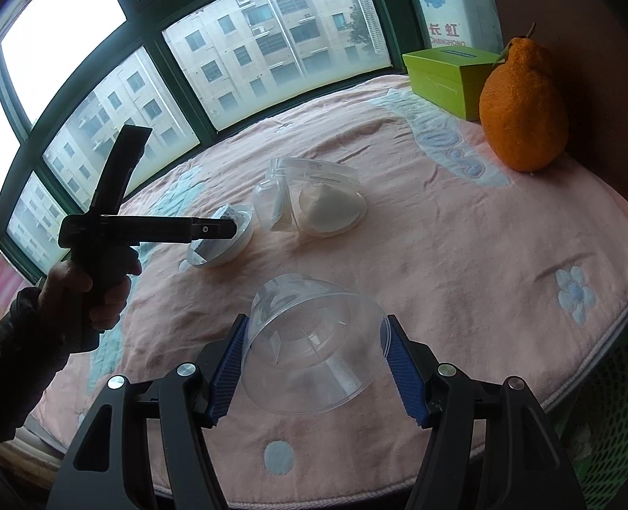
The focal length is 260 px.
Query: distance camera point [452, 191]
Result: 21.3 cm
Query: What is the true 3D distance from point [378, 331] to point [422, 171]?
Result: 19.9 cm
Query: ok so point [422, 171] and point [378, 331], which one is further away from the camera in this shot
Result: point [422, 171]
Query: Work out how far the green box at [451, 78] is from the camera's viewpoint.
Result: 25.8 cm
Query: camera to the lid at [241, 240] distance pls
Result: 24.8 cm
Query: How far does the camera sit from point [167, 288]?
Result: 27.9 cm
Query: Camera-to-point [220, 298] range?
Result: 23.3 cm
